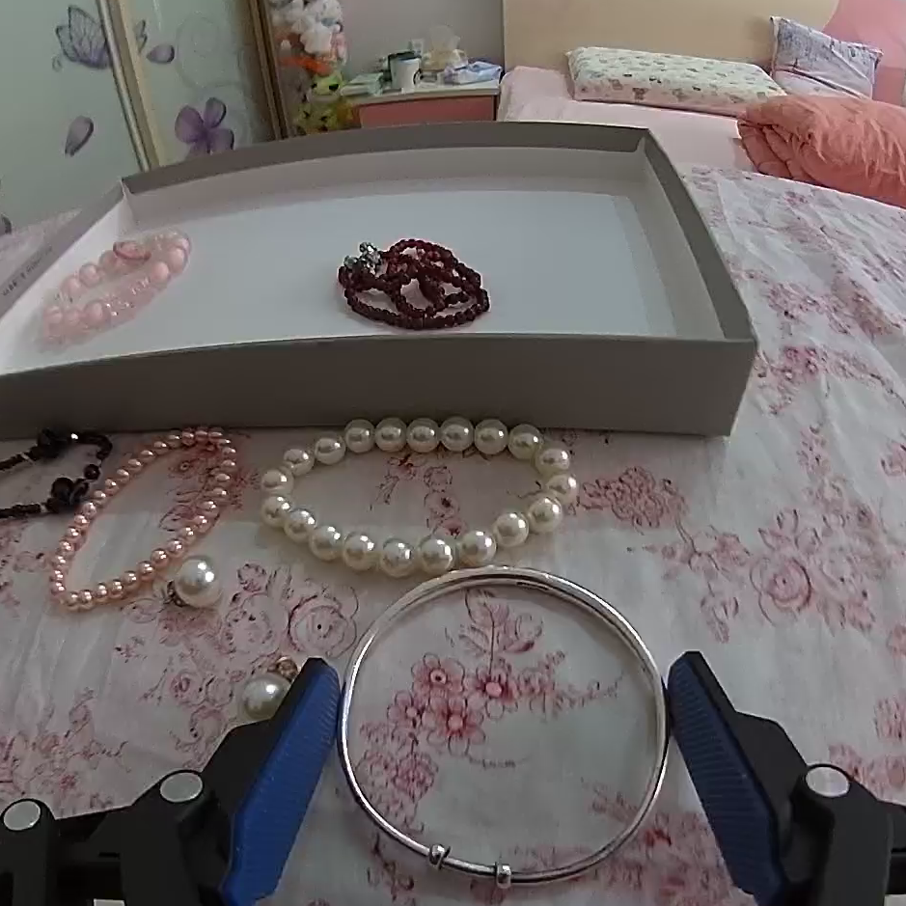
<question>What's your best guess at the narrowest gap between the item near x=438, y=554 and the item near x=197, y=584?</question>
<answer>2 centimetres</answer>
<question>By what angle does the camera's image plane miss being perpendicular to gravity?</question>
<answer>43°</answer>
